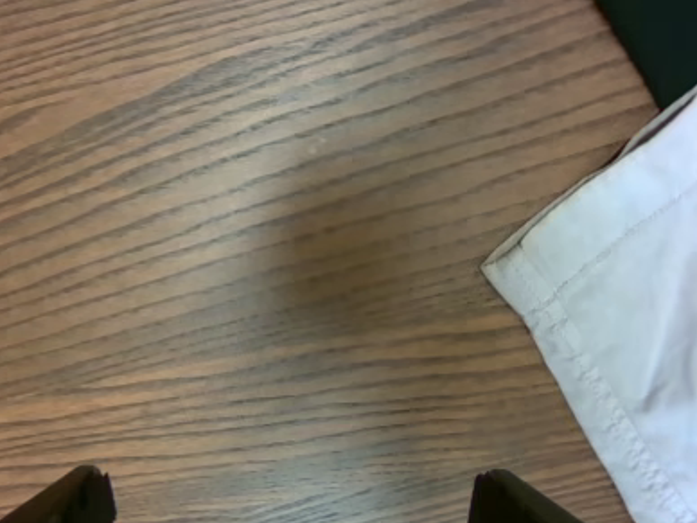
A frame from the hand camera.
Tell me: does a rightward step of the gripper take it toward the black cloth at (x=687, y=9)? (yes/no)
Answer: Yes.
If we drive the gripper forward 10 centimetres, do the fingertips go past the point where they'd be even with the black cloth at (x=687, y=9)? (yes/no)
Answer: No.
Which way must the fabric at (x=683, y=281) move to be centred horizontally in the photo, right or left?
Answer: left
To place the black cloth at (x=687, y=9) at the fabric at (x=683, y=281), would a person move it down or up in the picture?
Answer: down
